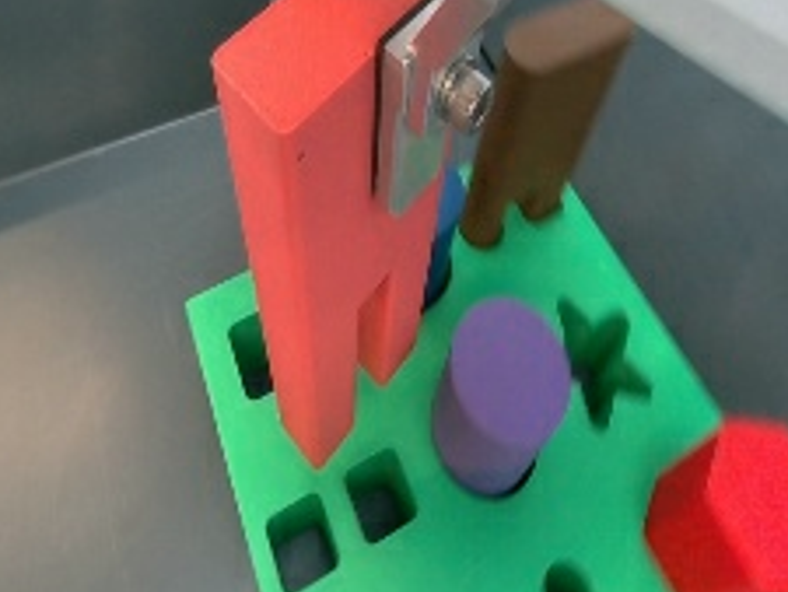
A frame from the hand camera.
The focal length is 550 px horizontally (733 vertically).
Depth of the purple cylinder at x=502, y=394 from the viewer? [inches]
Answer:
8.7
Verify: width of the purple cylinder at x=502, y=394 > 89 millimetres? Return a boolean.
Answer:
False
